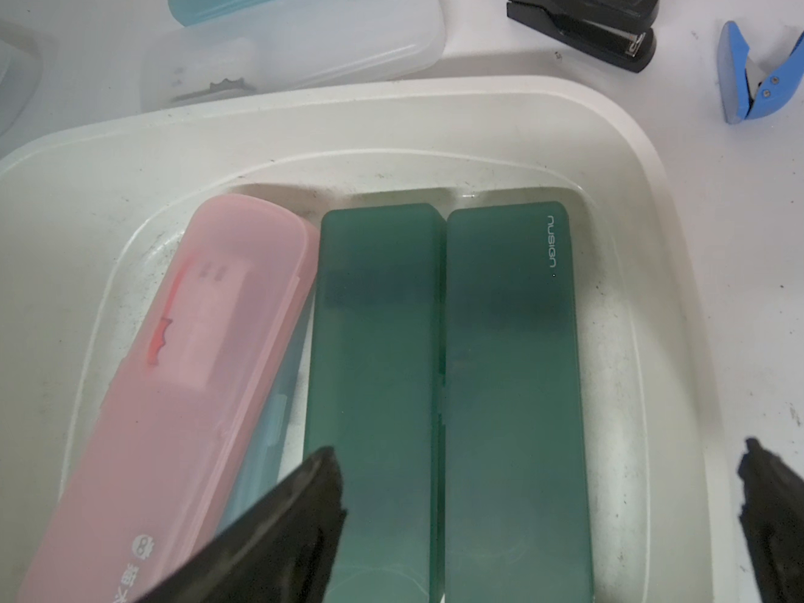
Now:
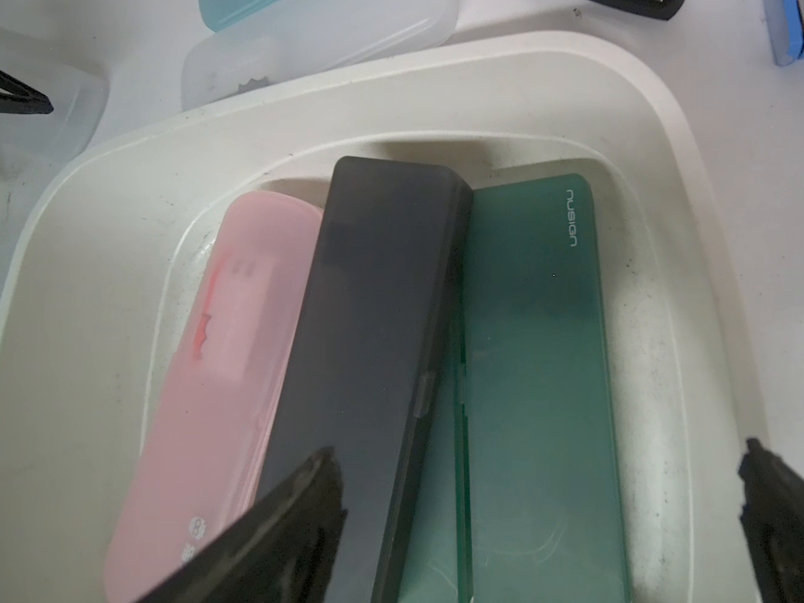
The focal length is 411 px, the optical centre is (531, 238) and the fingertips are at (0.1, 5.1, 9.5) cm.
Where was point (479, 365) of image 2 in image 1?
[457, 376]
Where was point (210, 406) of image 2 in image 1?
[165, 415]
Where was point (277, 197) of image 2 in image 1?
[254, 202]
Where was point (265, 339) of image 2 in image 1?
[233, 347]
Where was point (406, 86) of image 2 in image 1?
[405, 109]
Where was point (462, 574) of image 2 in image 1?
[434, 576]
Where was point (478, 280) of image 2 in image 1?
[458, 295]
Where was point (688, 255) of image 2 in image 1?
[661, 280]
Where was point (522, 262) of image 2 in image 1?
[502, 280]
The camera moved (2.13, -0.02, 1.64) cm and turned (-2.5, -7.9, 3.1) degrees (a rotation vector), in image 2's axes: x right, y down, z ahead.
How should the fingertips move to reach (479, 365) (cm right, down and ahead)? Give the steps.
Same point in image 1: (457, 376)
Lens distortion: small
With the camera's turn undone = (457, 376) rotated by (2.5, 7.9, -3.1) degrees = (522, 357)
Disparity in x = 522 − 479 = 43 px
Pixels from centre = 522 − 531 = -9 px
Depth = (focal length × move right − pixels from centre × move ahead) ÷ disparity = (411 × 2.13 − (-9) × 1.64) ÷ 43 = (875.43 − (-14.76)) ÷ 43 = 890.19 ÷ 43 = 20.7 cm
Right of the camera ≈ -2.6 cm
Down from the camera ≈ 6.0 cm
From the fingertips = (right, down, depth) − fingertips = (-2.6, 6.0, 20.7) − (0.1, 5.1, 9.5) = (-2.7, 0.9, 11.2) cm
Between the fingers? no
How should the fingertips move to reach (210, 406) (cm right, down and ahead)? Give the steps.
Same point in image 1: (165, 415)
Lens distortion: small
With the camera's turn undone = (165, 415) rotated by (2.5, 7.9, -3.1) degrees = (269, 394)
Disparity in x = 269 − 210 = 59 px
Pixels from centre = 269 − 531 = -262 px
Depth = (focal length × move right − pixels from centre × move ahead) ÷ disparity = (411 × 2.13 − (-262) × 1.64) ÷ 59 = (875.43 − (-429.68)) ÷ 59 = 1305.11 ÷ 59 = 22.1 cm
Right of the camera ≈ -17.4 cm
Down from the camera ≈ 8.4 cm
From the fingertips = (right, down, depth) − fingertips = (-17.4, 8.4, 22.1) − (0.1, 5.1, 9.5) = (-17.5, 3.3, 12.6) cm
Between the fingers? no
